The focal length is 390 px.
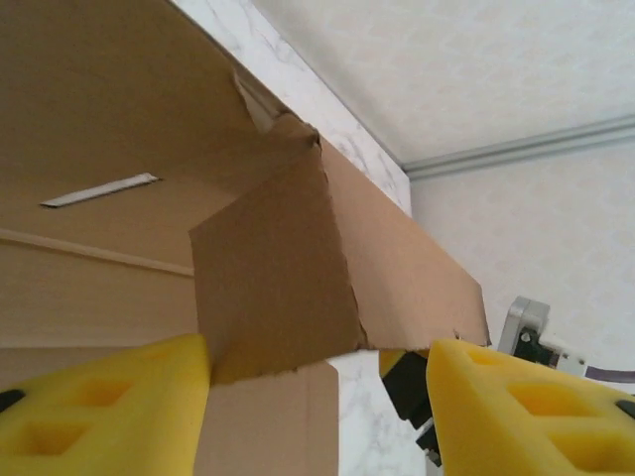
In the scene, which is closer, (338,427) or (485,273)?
(338,427)

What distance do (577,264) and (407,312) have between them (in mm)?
696

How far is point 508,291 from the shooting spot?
0.70 metres

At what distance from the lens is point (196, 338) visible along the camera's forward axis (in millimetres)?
88

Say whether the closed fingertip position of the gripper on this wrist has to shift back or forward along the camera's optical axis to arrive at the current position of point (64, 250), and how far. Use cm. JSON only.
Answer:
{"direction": "forward", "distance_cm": 9.5}

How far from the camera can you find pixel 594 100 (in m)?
0.58

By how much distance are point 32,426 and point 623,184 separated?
2.675 feet

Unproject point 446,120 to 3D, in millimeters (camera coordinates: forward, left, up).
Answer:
(636, -215, 190)

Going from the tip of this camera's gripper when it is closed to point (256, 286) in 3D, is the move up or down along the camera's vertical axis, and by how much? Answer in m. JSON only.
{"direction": "up", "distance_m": 0.018}

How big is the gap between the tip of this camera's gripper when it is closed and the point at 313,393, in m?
0.29

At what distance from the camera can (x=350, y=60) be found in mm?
484

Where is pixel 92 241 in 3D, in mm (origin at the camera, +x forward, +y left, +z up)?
(188, 109, -3)

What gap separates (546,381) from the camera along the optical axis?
0.230ft

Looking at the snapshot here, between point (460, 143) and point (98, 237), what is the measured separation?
68.1 cm

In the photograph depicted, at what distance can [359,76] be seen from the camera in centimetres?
51.6

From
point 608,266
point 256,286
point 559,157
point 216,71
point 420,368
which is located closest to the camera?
point 216,71

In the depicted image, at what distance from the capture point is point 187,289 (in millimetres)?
253

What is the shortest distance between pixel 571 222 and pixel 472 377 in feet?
2.40

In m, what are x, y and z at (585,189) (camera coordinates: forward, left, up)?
(0.669, -0.469, 0.081)

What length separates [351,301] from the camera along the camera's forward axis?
7.3cm

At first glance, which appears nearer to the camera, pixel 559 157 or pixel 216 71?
pixel 216 71

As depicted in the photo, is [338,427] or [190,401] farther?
[338,427]

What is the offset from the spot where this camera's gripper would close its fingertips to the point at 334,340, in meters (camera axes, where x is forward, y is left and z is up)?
(-0.022, -0.003, 0.010)

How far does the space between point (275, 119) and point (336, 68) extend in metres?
0.46

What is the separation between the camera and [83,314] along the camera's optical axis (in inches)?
7.69

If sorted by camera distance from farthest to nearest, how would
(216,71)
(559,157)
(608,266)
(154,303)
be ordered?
1. (559,157)
2. (608,266)
3. (154,303)
4. (216,71)
